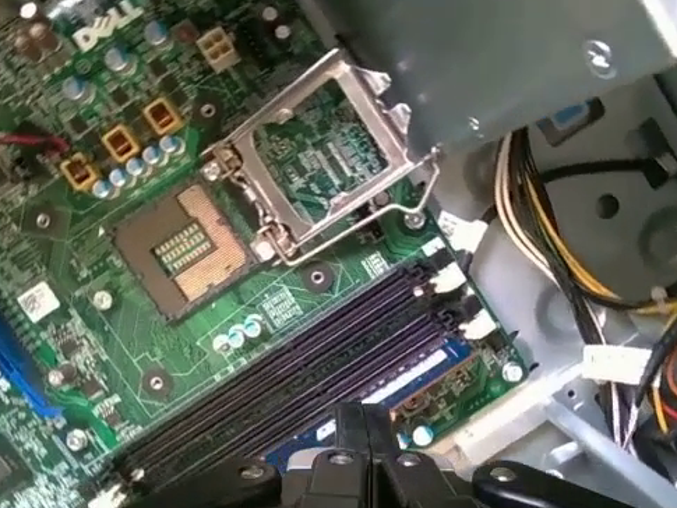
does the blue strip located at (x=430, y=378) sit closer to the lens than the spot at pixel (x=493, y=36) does no
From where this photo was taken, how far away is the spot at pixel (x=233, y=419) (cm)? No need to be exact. approx. 21 cm
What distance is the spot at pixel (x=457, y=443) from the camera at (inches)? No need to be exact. approx. 9 in
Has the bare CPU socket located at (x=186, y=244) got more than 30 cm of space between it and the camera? no
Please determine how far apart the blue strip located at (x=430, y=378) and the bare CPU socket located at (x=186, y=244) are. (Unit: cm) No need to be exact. approx. 10 cm
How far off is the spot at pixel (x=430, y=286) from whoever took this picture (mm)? approx. 201 mm
